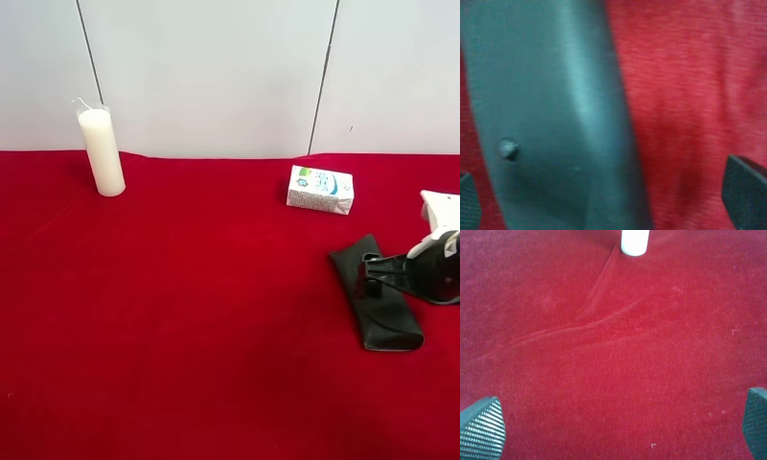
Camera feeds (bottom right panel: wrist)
What's the hand-relative offset to the tall white candle at column 633, row 240?
a: left: 1 inch; up: 1 inch; forward: 18 inches b: right: 1 inch; down: 1 inch; forward: 18 inches c: left: 1 inch; down: 1 inch; forward: 18 inches d: right: 1 inch; up: 1 inch; forward: 18 inches
=> d: right: 1 inch; up: 1 inch; forward: 18 inches
